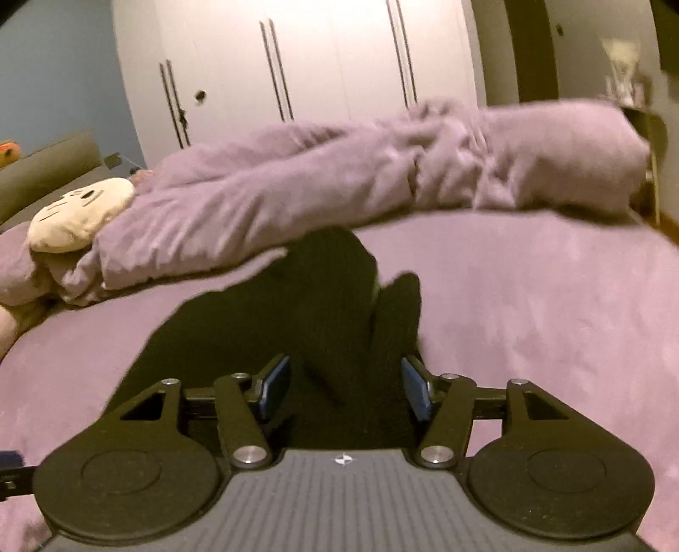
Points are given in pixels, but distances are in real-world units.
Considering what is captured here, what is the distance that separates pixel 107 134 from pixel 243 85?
1067mm

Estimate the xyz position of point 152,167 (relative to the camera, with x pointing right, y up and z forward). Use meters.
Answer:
(-1.505, 0.936, 2.050)

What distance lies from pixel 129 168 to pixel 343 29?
178.0 cm

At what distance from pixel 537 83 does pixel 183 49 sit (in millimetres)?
3294

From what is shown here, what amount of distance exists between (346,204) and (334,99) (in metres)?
1.653

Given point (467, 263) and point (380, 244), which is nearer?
point (467, 263)

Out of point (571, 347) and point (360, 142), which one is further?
point (360, 142)

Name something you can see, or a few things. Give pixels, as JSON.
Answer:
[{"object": "garment", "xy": [331, 306]}]

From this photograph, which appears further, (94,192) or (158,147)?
(158,147)

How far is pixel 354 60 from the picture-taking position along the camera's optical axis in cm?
161.8

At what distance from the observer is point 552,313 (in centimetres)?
27.3

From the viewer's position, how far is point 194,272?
533 mm

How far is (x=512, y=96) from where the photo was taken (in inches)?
114.24

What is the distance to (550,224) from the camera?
40.5 cm

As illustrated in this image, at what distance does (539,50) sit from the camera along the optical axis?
2026 millimetres

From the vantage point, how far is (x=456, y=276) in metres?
0.362

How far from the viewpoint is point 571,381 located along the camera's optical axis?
0.205m

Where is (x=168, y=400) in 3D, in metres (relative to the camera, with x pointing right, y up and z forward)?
(-0.048, -0.031, 0.074)
